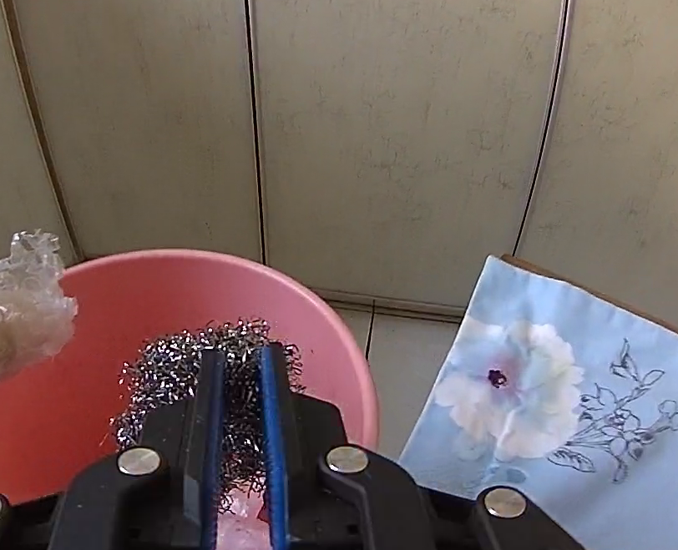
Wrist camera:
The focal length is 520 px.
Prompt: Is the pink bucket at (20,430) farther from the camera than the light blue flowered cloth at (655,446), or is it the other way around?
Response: The pink bucket

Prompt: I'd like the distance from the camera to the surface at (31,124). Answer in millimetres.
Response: 697 millimetres

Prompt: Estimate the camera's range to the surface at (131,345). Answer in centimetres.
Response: 32.0 centimetres

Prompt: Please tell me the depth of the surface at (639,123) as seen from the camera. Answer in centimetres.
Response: 59.2 centimetres

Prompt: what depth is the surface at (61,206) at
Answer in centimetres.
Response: 82.4 centimetres

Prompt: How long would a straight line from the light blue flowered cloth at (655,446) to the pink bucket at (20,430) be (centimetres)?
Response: 35.4 centimetres

